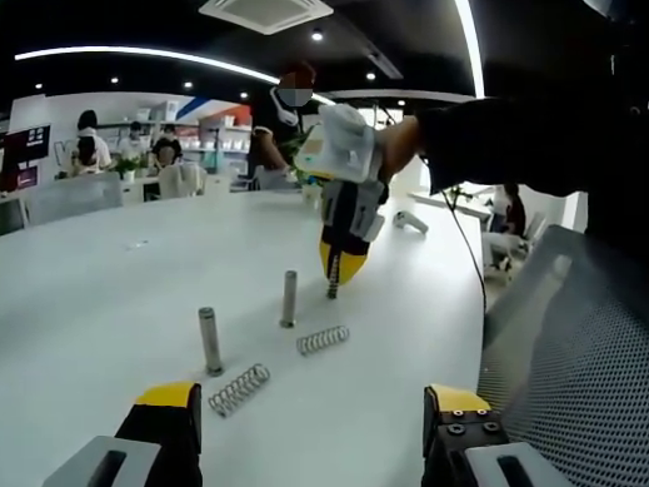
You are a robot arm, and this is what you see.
Estimate the camera's range to point (306, 51).
Answer: Roughly 339.2 centimetres from the viewpoint.
For this image, determine the depth of point (245, 396).
Answer: Around 16.6 centimetres.
Any idea how far point (245, 396) is from point (399, 473)?
Answer: Straight line: 12.2 centimetres.
Which one is closer up, point (328, 451) or point (370, 65)?
Answer: Point (328, 451) sits closer.
